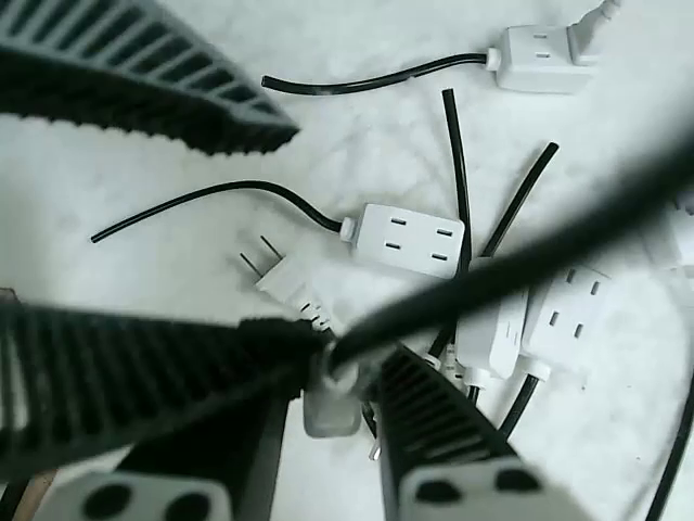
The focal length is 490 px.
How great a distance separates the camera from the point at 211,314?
0.769 ft

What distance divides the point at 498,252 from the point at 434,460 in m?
0.180

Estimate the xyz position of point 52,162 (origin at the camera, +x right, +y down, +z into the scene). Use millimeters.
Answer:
(-145, -46, 248)

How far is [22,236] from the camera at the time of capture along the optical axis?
23.9 centimetres

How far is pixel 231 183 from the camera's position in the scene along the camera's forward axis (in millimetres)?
248

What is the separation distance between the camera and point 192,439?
8.7cm

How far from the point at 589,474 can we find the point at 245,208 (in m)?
0.205

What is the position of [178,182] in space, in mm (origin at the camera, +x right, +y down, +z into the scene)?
(-82, -36, 249)

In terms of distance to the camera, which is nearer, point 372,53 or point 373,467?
point 373,467

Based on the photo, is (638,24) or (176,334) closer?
(176,334)

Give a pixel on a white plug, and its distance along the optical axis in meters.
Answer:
(331, 405), 0.118 meters

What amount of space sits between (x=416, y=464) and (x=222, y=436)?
3.5cm

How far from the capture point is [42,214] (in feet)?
0.793

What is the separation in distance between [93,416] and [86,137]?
0.741 ft

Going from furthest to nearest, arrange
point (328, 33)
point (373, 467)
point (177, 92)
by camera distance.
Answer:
point (328, 33)
point (373, 467)
point (177, 92)

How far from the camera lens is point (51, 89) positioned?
0.065 m

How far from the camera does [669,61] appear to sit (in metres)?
0.280

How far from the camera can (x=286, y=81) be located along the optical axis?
0.260m
